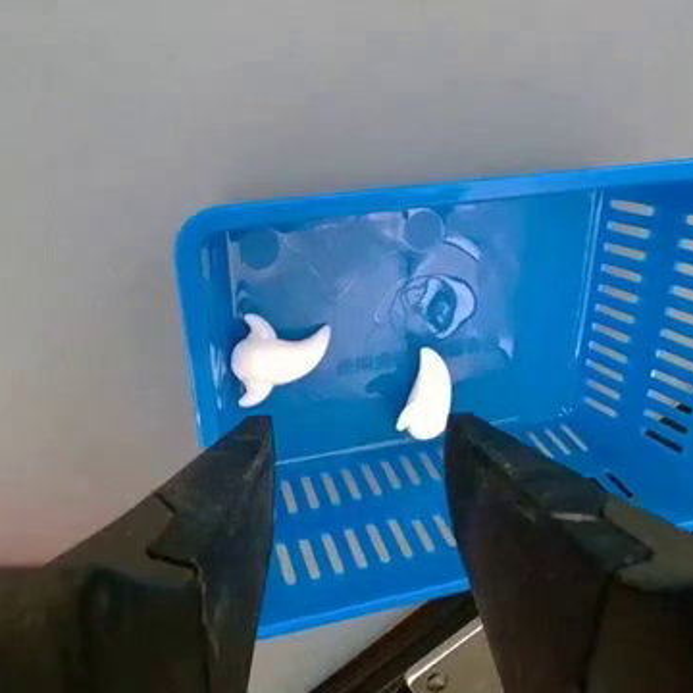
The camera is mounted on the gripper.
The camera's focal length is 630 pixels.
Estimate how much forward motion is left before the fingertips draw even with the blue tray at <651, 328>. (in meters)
0.088 m
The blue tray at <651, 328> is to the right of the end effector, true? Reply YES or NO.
YES
